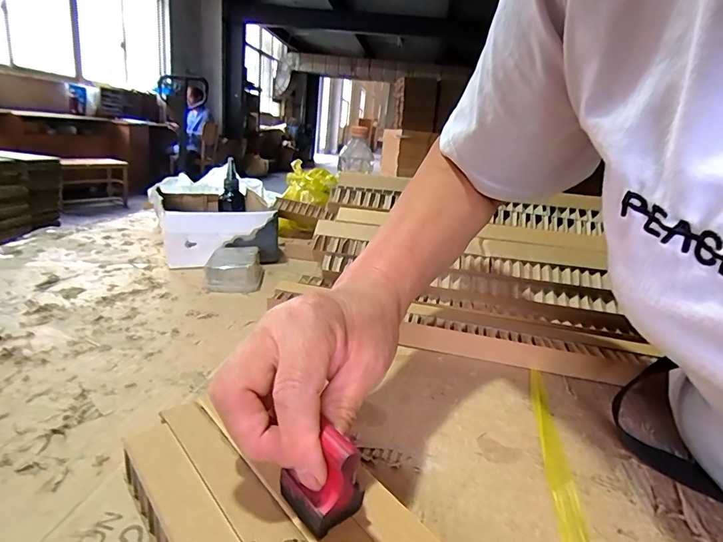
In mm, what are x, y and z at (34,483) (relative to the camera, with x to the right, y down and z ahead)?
(-185, 121, 246)

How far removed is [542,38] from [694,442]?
30.1 cm

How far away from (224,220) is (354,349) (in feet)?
1.399

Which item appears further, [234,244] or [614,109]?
[234,244]

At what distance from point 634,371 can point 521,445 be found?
163mm

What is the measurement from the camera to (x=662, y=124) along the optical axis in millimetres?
199

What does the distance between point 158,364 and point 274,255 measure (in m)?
0.302

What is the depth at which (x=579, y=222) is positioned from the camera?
545 millimetres

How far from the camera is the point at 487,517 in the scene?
0.258 meters

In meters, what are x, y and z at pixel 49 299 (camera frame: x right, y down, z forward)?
(-0.337, 0.031, 0.469)

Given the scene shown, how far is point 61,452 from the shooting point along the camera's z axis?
10.59 inches

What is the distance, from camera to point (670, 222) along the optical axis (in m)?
0.198

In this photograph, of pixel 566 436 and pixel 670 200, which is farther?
pixel 566 436

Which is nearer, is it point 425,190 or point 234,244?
point 425,190

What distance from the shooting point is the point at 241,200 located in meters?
0.639

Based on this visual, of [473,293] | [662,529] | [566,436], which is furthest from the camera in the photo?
[473,293]

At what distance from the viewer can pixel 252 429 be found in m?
0.204

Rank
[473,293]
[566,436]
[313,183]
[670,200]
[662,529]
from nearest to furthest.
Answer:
[670,200], [662,529], [566,436], [473,293], [313,183]

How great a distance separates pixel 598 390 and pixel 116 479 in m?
0.400

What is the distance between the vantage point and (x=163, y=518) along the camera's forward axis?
0.206 m

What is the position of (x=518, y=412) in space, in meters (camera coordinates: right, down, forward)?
(0.131, 0.118, 0.362)

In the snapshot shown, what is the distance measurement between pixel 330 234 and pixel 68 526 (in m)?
0.381

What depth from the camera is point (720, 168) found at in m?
0.176
